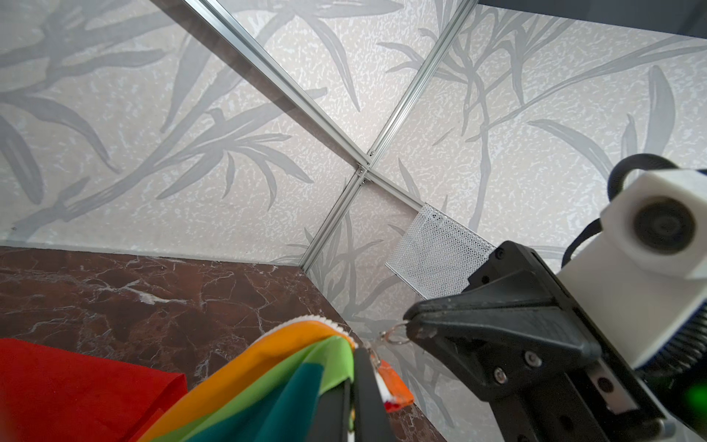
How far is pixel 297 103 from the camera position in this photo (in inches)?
19.73

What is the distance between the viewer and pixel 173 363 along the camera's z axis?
31.8 centimetres

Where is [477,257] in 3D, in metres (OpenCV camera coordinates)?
(0.308, 0.085, 0.608)

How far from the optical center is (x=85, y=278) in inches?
13.40

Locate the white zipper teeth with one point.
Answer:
(305, 318)

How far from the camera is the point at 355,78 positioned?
24.42 inches

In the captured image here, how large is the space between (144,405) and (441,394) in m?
0.61

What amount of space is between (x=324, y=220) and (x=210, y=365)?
1.760 ft

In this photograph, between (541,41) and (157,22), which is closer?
(157,22)

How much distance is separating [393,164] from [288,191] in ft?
1.12

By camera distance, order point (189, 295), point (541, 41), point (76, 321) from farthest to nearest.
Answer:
point (541, 41) → point (189, 295) → point (76, 321)

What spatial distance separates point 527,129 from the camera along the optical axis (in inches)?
24.81

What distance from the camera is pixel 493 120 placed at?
67.1cm

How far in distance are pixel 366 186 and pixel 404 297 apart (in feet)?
1.13

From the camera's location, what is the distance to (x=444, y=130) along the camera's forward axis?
0.73m

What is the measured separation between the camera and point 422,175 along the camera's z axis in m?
0.74

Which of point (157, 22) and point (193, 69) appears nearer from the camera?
point (157, 22)

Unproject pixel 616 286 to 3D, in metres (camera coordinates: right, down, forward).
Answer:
(0.133, 0.031, 0.124)
